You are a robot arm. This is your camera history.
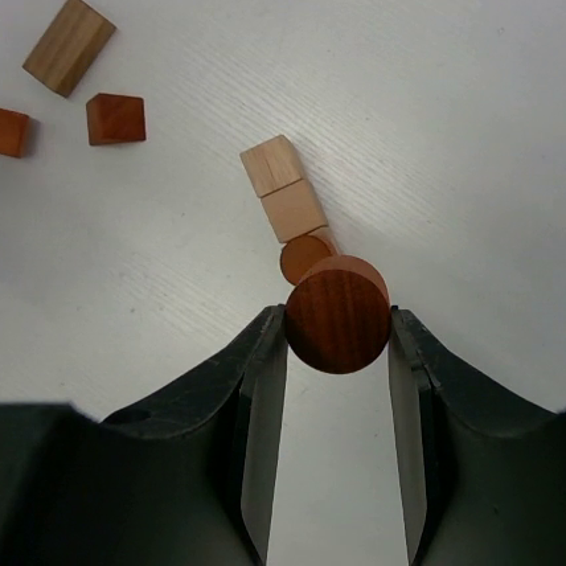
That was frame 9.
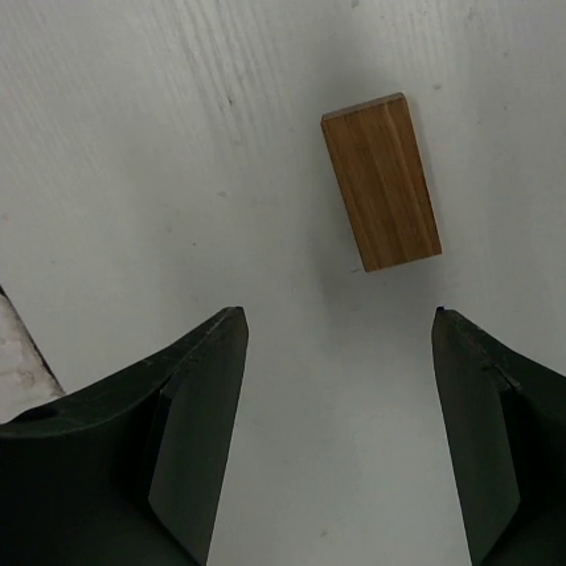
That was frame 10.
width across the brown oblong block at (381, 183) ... 2.9cm
